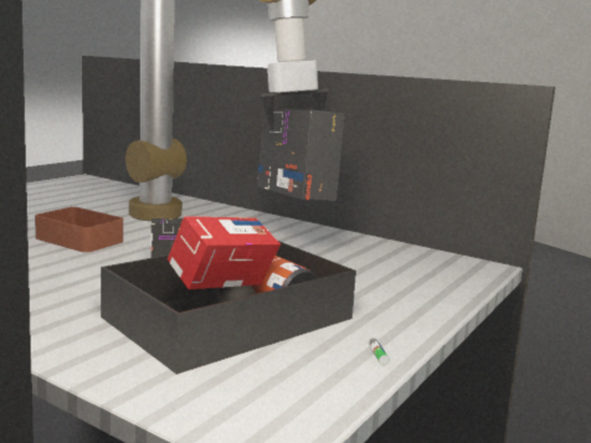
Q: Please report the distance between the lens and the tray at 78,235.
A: It's roughly 46.2 in from the lens.
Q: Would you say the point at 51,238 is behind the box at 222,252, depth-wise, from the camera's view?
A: Yes.
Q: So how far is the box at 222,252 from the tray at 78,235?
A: Estimated: 17.9 in.
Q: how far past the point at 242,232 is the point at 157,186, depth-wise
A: I'd say 21.4 in.
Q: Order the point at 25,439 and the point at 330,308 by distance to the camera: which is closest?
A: The point at 25,439.
